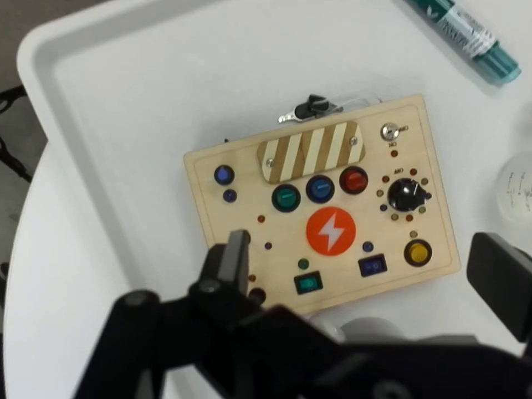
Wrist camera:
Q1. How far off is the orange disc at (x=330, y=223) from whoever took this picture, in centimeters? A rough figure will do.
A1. 31 cm.

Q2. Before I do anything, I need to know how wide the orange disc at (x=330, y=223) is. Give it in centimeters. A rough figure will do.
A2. Around 4 cm, I'd say.

